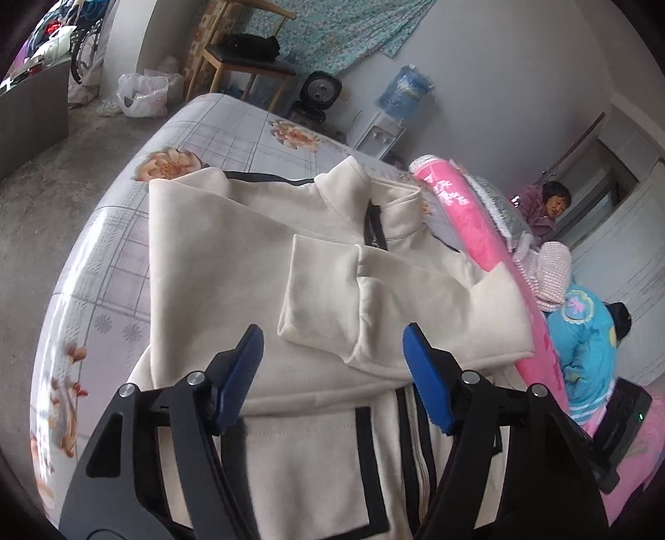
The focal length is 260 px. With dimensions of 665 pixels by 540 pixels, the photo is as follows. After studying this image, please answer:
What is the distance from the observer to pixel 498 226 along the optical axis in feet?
2.112

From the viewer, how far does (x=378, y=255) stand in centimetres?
29.1

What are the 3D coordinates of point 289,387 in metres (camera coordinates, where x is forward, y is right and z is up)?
(0.162, -0.031, -0.085)

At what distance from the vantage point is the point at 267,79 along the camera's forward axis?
1222 mm

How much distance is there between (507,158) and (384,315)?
2541 millimetres

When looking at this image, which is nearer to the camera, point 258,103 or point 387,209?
point 387,209

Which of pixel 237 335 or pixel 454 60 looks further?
pixel 454 60

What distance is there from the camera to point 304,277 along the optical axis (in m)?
0.238

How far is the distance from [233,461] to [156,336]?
0.316 ft

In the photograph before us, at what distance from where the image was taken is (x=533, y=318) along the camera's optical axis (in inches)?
18.88

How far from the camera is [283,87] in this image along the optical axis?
100.9 centimetres

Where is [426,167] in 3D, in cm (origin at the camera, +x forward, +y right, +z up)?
(73.9, 29.5, 31.2)

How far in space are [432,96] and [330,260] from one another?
6.363 ft

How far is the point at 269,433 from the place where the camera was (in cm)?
14.5

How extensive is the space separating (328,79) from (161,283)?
1.656 meters

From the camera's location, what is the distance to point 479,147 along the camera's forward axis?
1839 millimetres

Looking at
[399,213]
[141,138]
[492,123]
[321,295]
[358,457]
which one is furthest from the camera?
[492,123]

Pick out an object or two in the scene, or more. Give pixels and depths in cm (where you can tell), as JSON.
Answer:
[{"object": "grey floral sheet", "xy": [104, 266]}, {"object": "seated person", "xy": [548, 204]}, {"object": "chair", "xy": [223, 55]}, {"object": "rolled pink blanket", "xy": [477, 249], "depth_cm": 52.1}]
